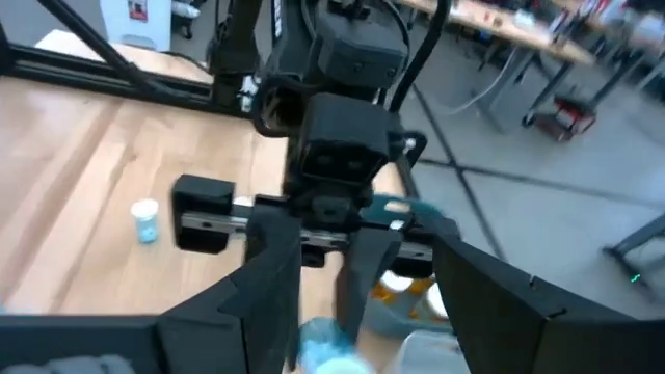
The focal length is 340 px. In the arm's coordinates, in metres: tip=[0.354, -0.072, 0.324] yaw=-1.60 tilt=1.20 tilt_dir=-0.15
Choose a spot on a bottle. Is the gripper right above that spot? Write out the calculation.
Bottle: pixel (336, 356)
Spot straight below the gripper: (313, 336)
Error right in the picture ≈ 0.006 m
Error up in the picture ≈ -0.014 m
Picture right, in the arm's axes = (cos(yaw), sin(yaw)) = (cos(-1.60), sin(-1.60)) = (-0.029, -1.000)
Picture up, in the arm's axes = (-sin(yaw), cos(yaw)) = (1.000, -0.029)
Move = error right * picture right + error up * picture up = 0.006 * (-0.029, -1.000) + (-0.014) * (1.000, -0.029) = (-0.014, -0.006) m
New position = tip + move = (0.354, -0.072) + (-0.014, -0.006) = (0.340, -0.078) m
Length of the move = sqrt((-0.014)^2 + (-0.006)^2) = 0.015 m
Lined up (within 0.02 m)? 0.015 < 0.02, so yes
